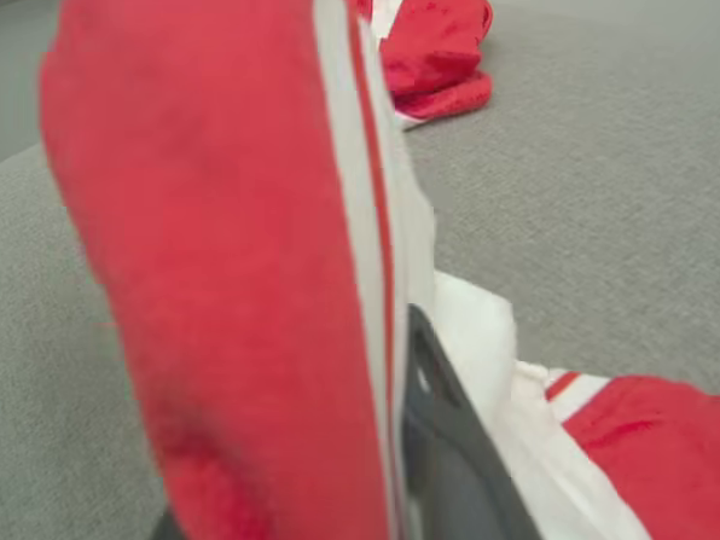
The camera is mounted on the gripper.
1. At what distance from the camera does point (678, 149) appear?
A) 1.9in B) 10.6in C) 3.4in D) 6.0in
B
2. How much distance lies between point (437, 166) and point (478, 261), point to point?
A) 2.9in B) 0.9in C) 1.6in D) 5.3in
A
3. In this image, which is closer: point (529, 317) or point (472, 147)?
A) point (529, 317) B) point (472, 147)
A
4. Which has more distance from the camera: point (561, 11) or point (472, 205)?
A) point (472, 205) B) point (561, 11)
B
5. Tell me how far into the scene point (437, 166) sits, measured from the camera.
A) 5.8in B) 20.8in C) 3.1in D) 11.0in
D
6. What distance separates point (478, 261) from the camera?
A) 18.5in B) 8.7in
B
